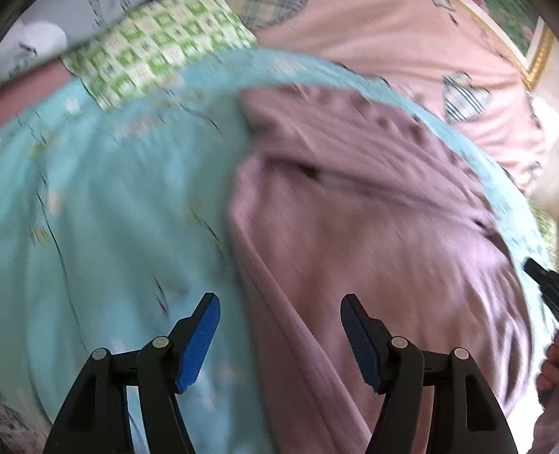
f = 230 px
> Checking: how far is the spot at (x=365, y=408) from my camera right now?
About 4.3 inches
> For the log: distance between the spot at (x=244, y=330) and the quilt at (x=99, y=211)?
About 6.2 inches
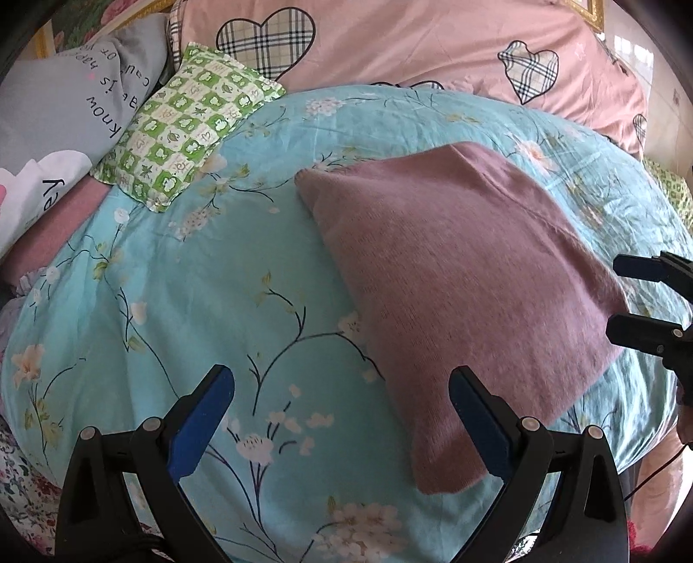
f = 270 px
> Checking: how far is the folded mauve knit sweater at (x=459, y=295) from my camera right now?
About 5.8 inches
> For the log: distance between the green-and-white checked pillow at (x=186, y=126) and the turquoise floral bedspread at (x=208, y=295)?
About 13.3 inches
